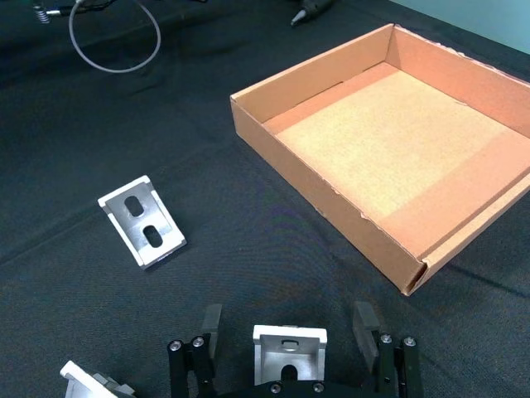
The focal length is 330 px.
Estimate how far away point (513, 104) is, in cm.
28.2
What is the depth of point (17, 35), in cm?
44.6
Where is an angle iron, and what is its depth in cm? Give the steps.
Pixel: (288, 351)
Opposite edges: (254, 355), (325, 355)
Size in the image = 325 - 254 = 71 px
Physical size ≈ 3.7 cm
Distance from the camera = focal length × physical size / size in the image = 330 × 3.7 / 71 = 17.2 cm
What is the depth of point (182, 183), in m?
0.271
